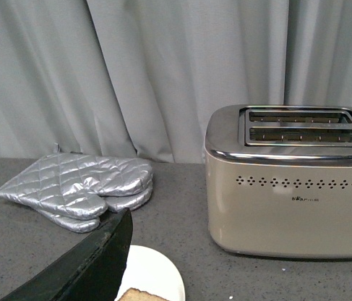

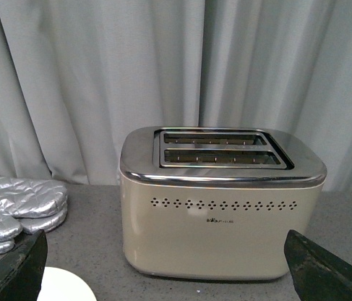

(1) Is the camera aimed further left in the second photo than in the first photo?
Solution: No.
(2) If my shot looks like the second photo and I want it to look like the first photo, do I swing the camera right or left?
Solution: Left.
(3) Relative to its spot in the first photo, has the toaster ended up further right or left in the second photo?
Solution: Left.
